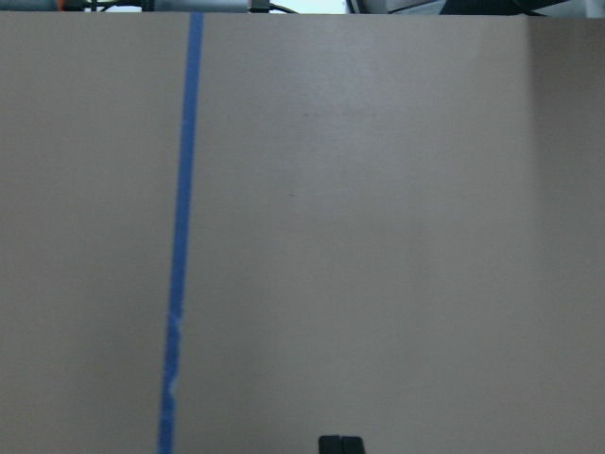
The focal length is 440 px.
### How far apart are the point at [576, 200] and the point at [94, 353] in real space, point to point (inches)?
13.9 inches

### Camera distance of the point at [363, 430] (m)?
0.290 meters

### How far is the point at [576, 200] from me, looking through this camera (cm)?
31.4 centimeters

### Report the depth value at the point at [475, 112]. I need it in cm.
32.1 centimeters

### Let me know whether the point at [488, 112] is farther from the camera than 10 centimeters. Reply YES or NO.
YES

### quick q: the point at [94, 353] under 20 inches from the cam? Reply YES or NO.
YES

